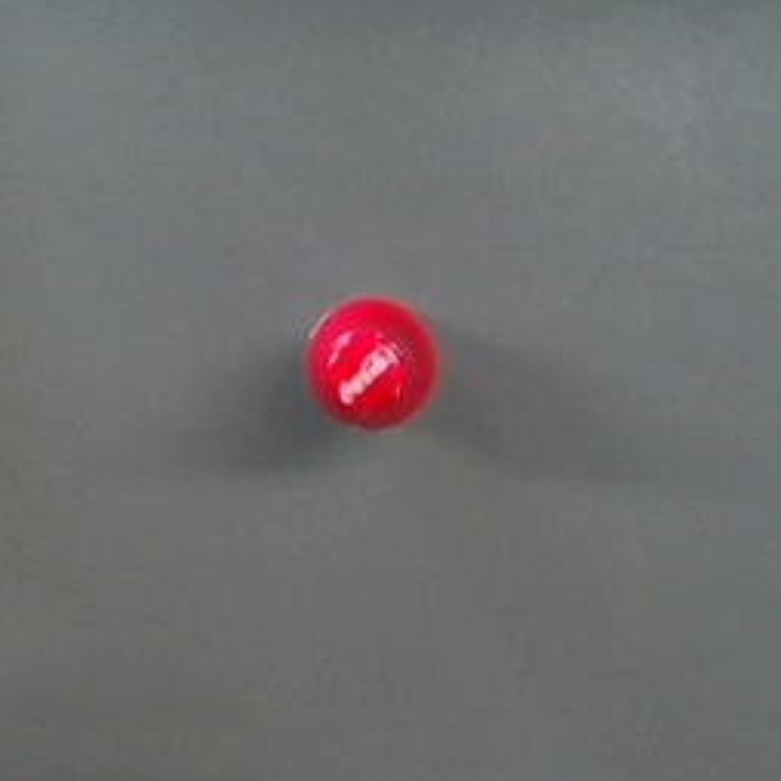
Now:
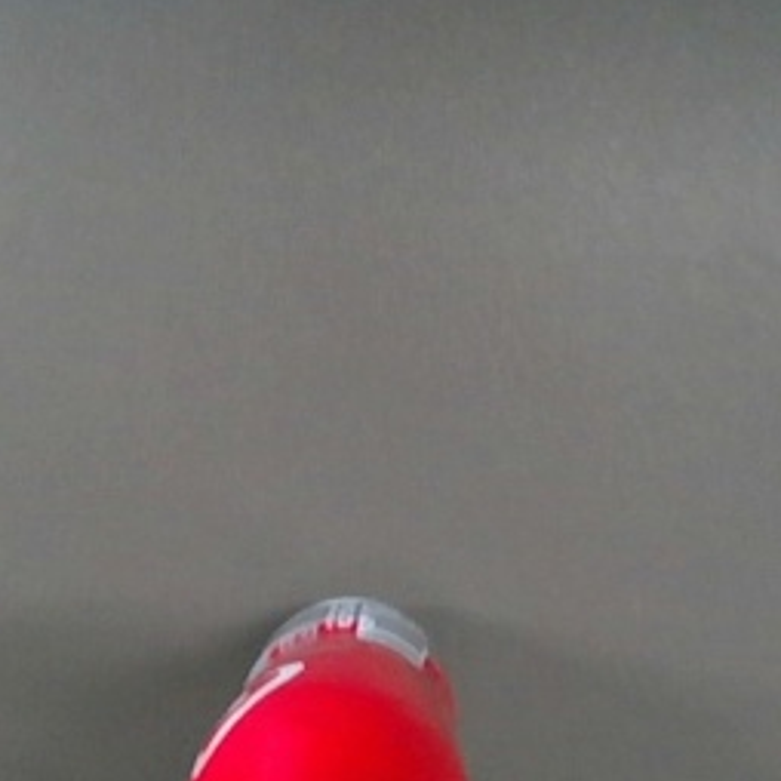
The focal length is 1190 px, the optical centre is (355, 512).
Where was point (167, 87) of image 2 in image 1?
[266, 11]
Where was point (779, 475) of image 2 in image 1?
[631, 248]
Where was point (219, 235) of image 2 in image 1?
[297, 101]
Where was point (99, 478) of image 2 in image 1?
[223, 249]
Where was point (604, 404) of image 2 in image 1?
[526, 204]
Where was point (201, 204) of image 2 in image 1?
[286, 82]
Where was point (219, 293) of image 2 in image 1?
[296, 136]
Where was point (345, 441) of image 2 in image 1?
[371, 226]
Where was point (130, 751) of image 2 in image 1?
[240, 418]
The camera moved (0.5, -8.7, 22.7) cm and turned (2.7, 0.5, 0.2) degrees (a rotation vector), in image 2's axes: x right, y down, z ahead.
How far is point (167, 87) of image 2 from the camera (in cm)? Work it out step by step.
Same point in image 1: (266, 11)
Lens distortion: small
Without the rotation = (266, 11) rotated by (-2.7, -0.5, -0.2) degrees = (256, 76)
Shift in x = 256 - 167 = 89 px
Pixels from centre = 256 - 355 = -99 px
Depth = (focal length · move right - pixels from centre · move ahead) / shift = (1190 · 0.5 - (-99) · 22.7) / 89 = (595 - (-2247.3)) / 89 = 2842.3 / 89 = 31.9 cm
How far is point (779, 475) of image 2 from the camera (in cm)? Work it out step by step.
Same point in image 1: (631, 248)
Lens distortion: small
Without the rotation = (631, 248) rotated by (-2.7, -0.5, -0.2) degrees = (617, 306)
Shift in y = 306 - 475 = -169 px
Pixels from centre = 306 - 512 = -206 px
Depth = (focal length · move down - pixels from centre · move ahead) / shift = (1190 · (-8.7) - (-206) · 22.7) / (-169) = (-10353 - (-4676.2)) / (-169) = -5676.8 / (-169) = 33.6 cm
